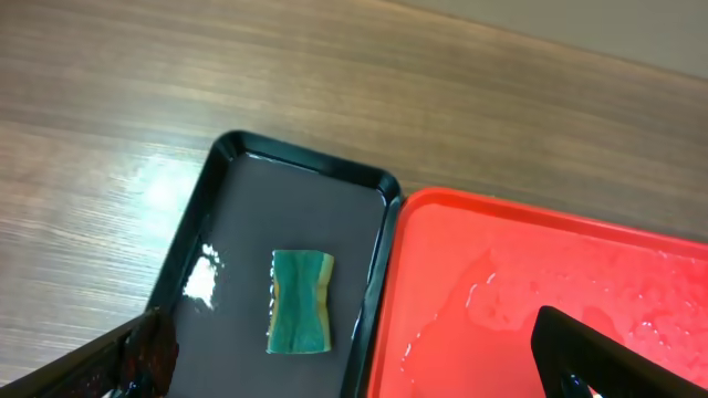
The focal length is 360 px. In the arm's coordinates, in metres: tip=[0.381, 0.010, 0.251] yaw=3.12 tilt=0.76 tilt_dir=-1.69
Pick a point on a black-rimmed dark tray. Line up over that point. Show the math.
Black-rimmed dark tray: pixel (221, 254)
Spot straight below the gripper: (329, 316)
Gap right in the image ≈ -0.107 m
Gap up in the image ≈ 0.057 m
Image right, in the arm's axes = (cos(yaw), sin(yaw)) = (cos(3.12), sin(3.12)) = (-1.000, 0.022)
Image up, in the arm's axes = (-sin(yaw), cos(yaw)) = (-0.022, -1.000)
Move = gap right * image right + gap up * image up = -0.107 * (-1.000, 0.022) + 0.057 * (-0.022, -1.000) = (0.106, -0.059) m
New position = tip + move = (0.381, 0.010) + (0.106, -0.059) = (0.487, -0.049) m
Distance to move = sqrt(0.106^2 + (-0.059)^2) = 0.121 m
Lined up to begin with (within 0.02 m)? 0.121 >= 0.02, so no
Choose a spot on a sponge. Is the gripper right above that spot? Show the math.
Sponge: pixel (301, 301)
Spot straight below the gripper: (329, 316)
Gap right in the image ≈ -0.025 m
Gap up in the image ≈ 0.013 m
Image right, in the arm's axes = (cos(yaw), sin(yaw)) = (cos(3.12), sin(3.12)) = (-1.000, 0.022)
Image up, in the arm's axes = (-sin(yaw), cos(yaw)) = (-0.022, -1.000)
Move = gap right * image right + gap up * image up = -0.025 * (-1.000, 0.022) + 0.013 * (-0.022, -1.000) = (0.025, -0.014) m
New position = tip + move = (0.381, 0.010) + (0.025, -0.014) = (0.406, -0.004) m
Distance to move = sqrt(0.025^2 + (-0.014)^2) = 0.029 m
Lined up (within 0.02 m)? 0.029 >= 0.02, so no
